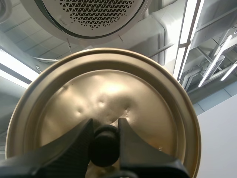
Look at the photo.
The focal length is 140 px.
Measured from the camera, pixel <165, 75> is 14 centimeters away.
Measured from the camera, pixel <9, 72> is 129 centimeters away.
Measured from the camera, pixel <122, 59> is 14 centimeters away.
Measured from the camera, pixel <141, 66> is 14 centimeters away.
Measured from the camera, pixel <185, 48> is 178 centimeters away.
